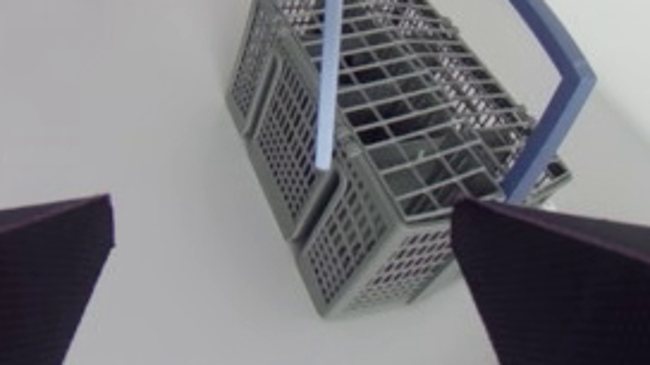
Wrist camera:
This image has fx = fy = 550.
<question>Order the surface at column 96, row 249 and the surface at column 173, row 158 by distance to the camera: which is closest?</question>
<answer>the surface at column 96, row 249</answer>
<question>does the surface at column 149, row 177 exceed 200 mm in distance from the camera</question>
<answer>yes</answer>
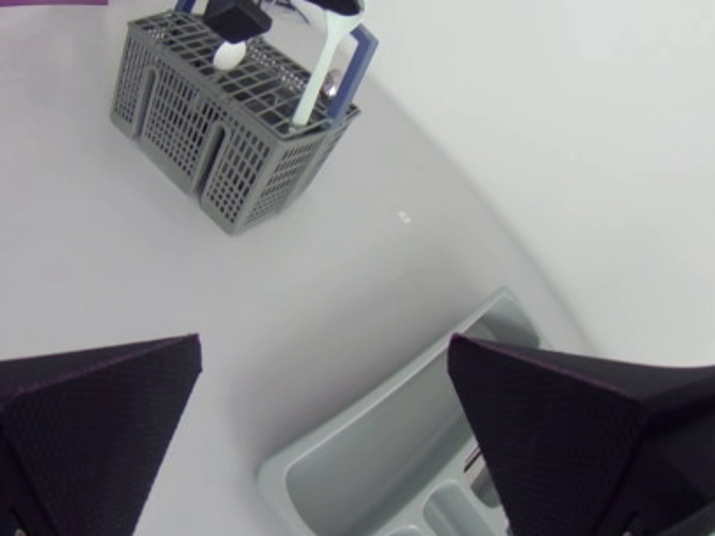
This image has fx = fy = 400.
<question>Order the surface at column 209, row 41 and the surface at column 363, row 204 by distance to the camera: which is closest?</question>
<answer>the surface at column 209, row 41</answer>
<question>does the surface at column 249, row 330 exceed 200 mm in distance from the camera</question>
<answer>yes</answer>
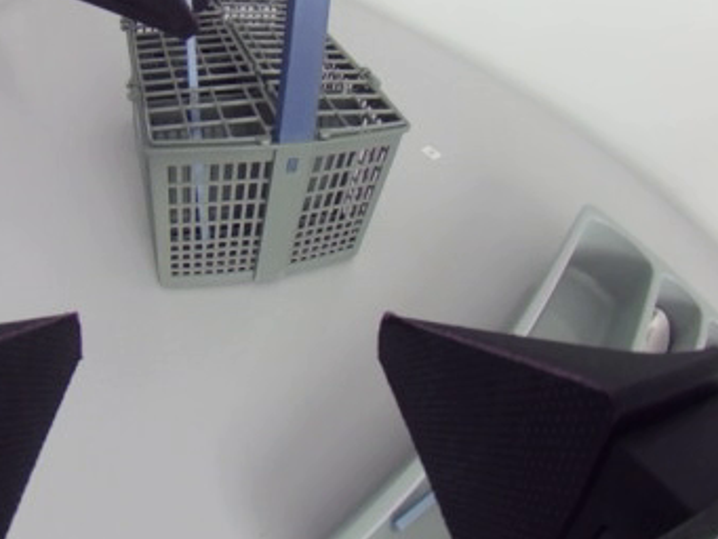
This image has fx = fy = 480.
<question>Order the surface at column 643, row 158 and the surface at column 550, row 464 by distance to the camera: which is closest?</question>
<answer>the surface at column 550, row 464</answer>
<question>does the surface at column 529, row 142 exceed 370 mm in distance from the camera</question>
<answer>yes</answer>
